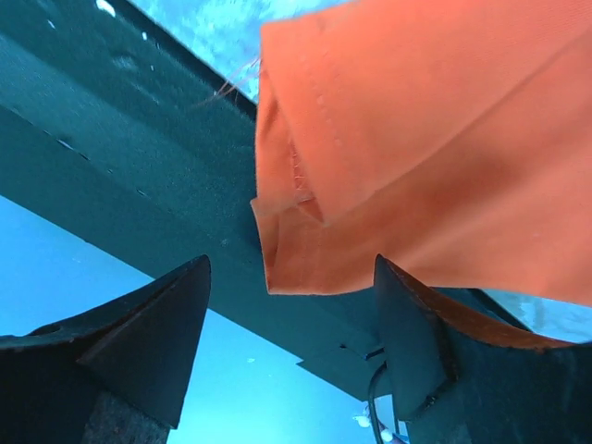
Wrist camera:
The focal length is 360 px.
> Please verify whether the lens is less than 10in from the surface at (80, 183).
Yep
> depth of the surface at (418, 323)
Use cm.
Approx. 8.9cm
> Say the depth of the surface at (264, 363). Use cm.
Approx. 25.1cm
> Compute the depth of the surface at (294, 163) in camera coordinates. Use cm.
Approx. 12.1cm
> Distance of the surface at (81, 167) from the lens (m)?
Approx. 0.157m
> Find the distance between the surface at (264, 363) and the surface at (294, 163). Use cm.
Approx. 17.7cm
